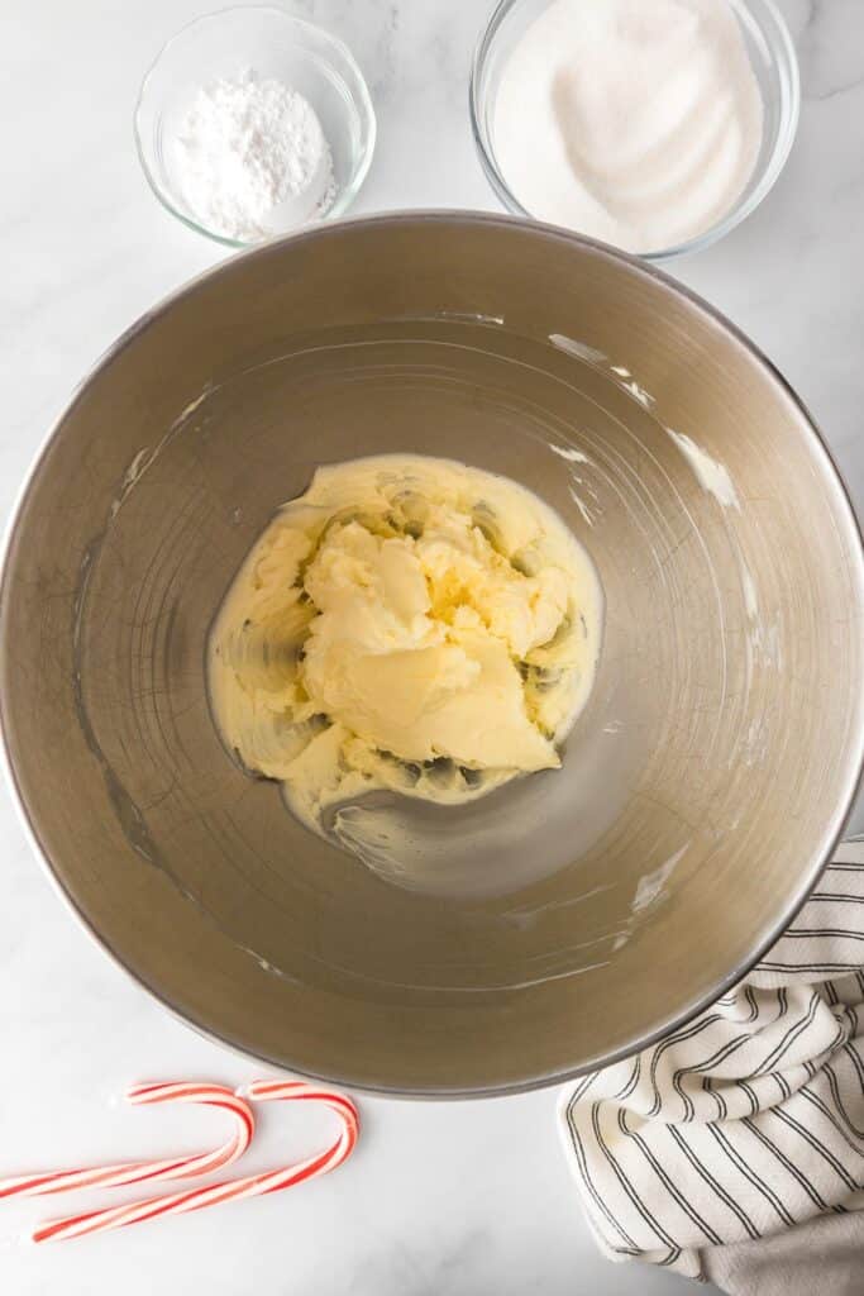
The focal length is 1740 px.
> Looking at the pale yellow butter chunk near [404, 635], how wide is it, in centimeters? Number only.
12.3
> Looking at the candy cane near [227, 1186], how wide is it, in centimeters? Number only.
3.7
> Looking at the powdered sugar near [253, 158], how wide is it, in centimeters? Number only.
5.2
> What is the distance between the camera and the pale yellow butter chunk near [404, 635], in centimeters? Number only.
52.9
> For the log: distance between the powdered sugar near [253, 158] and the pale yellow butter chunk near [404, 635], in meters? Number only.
0.160
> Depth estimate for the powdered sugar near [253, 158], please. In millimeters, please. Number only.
551
